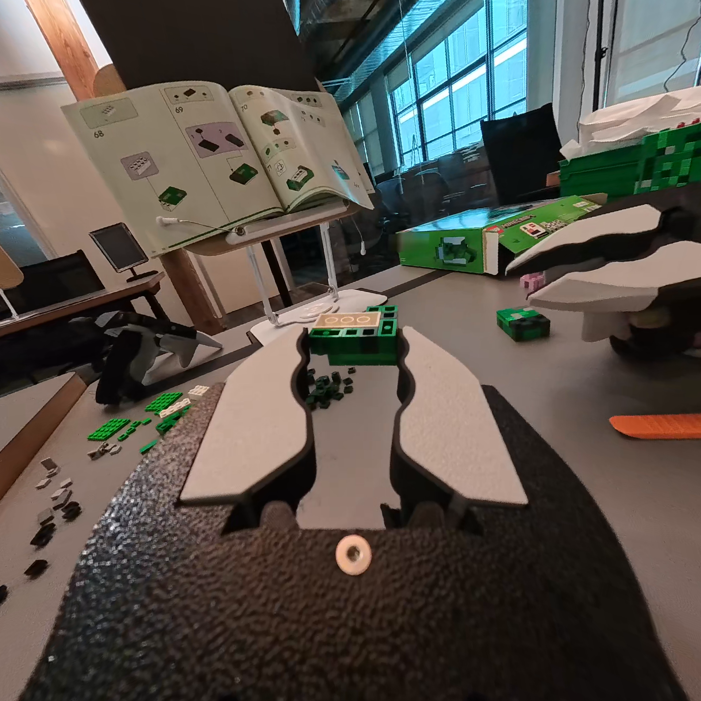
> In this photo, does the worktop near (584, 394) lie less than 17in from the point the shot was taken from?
Yes
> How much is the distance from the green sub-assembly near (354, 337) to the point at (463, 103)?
231.8in
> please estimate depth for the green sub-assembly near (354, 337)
5.1in
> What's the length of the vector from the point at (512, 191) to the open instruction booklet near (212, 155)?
52.0in
